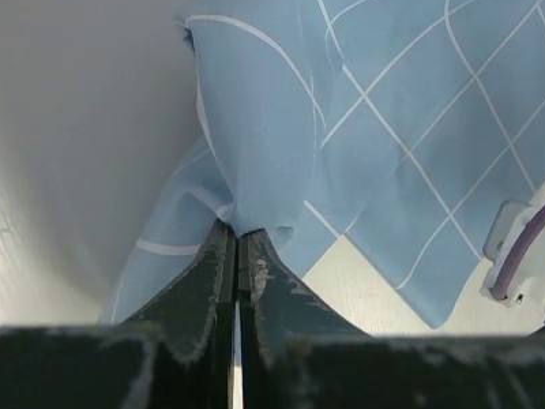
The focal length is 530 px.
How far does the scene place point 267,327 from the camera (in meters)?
0.076

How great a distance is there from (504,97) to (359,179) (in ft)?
0.509

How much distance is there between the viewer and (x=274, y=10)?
6.78 inches

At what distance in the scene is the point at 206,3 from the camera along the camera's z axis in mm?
165

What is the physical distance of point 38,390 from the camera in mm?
32

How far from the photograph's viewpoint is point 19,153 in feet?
0.881

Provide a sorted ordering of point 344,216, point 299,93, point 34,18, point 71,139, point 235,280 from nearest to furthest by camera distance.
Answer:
1. point 235,280
2. point 299,93
3. point 34,18
4. point 71,139
5. point 344,216

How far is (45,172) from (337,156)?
0.621 ft

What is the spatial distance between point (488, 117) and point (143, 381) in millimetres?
449

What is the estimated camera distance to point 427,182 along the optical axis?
1.388ft

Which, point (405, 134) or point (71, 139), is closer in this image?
point (71, 139)

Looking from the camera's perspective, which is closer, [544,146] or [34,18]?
[34,18]

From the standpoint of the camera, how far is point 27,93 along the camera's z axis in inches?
10.25

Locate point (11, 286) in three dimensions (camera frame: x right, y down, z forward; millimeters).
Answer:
(-144, 46, 291)

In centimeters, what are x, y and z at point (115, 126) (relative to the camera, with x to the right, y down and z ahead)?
(-8.7, -4.3, 28.9)

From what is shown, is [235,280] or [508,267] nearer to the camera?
[235,280]

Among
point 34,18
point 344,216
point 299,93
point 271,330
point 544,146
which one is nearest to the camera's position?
point 271,330

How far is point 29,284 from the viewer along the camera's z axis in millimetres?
296

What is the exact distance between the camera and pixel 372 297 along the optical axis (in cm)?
44.1

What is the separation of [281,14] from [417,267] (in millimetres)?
321

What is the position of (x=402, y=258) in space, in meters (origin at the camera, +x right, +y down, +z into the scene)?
(0.104, 0.042, 0.437)

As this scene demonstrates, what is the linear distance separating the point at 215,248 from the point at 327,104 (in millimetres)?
249

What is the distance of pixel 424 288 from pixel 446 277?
0.027 meters
